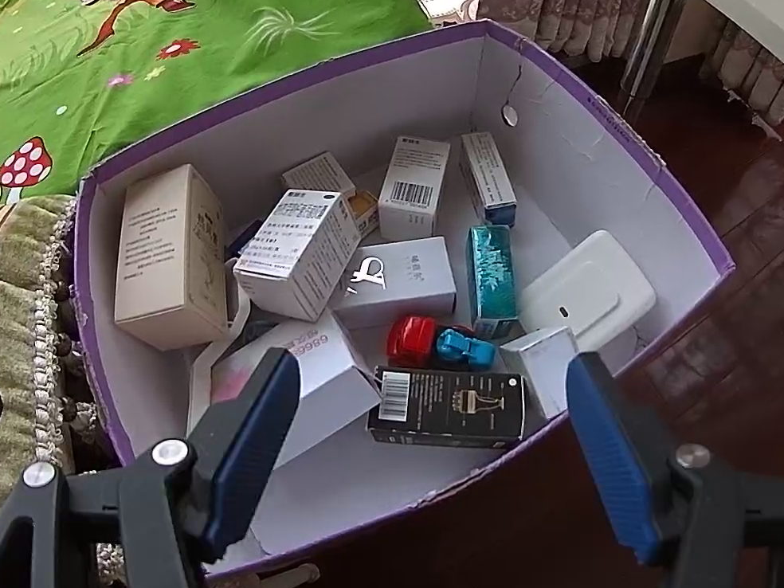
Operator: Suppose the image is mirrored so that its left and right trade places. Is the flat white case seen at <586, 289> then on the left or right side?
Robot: left
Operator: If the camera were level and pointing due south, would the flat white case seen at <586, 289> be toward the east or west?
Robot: west
